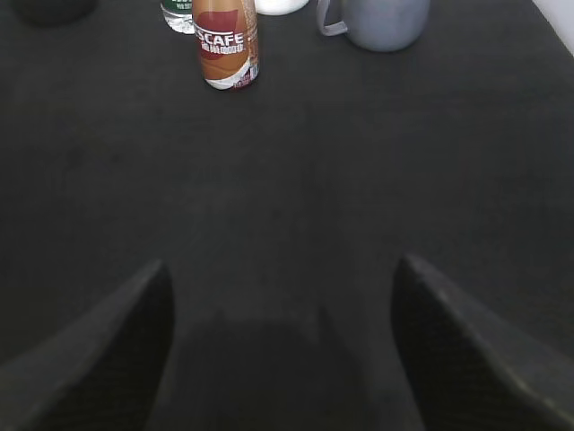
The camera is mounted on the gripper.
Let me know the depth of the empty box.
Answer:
The camera can't see the empty box from here.
